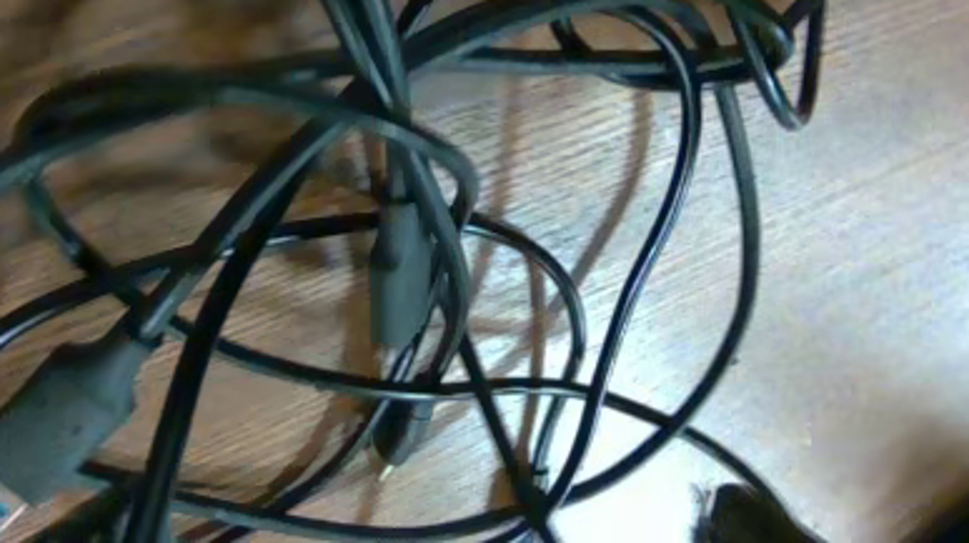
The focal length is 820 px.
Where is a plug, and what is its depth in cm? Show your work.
Position in the image: (68, 406)
Edges: (7, 486), (126, 337)
Size in pixels = √((126 - 7)² + (486 - 337)²) = 191 px
True size ≈ 3.1 cm
Depth = focal length × true size / size in pixels = 820 × 3.1 / 191 = 13.3 cm
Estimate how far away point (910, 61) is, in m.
0.219
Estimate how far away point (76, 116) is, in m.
0.116
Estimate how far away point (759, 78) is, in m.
0.175
